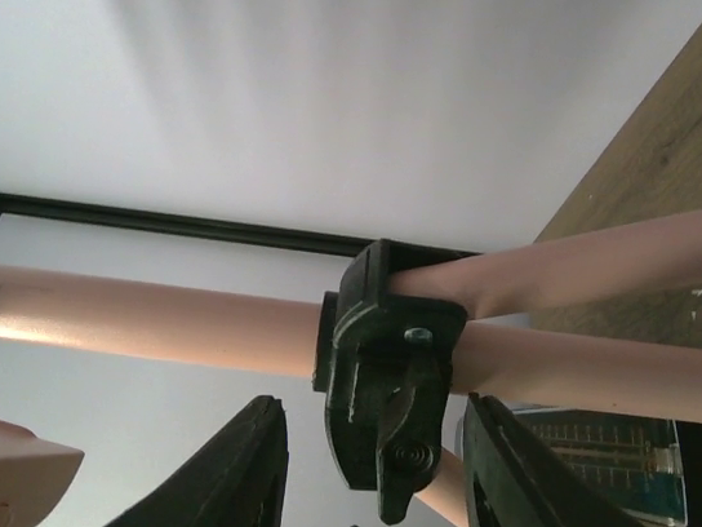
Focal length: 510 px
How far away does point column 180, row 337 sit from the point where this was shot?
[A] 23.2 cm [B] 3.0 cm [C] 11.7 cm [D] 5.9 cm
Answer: [C] 11.7 cm
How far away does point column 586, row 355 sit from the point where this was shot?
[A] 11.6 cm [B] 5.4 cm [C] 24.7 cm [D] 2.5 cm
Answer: [A] 11.6 cm
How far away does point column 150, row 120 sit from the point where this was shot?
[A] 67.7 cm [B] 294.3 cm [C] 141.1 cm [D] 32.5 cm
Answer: [A] 67.7 cm
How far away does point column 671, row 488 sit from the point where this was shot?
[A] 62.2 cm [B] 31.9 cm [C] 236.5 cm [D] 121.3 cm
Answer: [B] 31.9 cm
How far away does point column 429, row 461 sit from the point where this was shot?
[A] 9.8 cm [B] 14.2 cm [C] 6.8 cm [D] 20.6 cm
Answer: [A] 9.8 cm
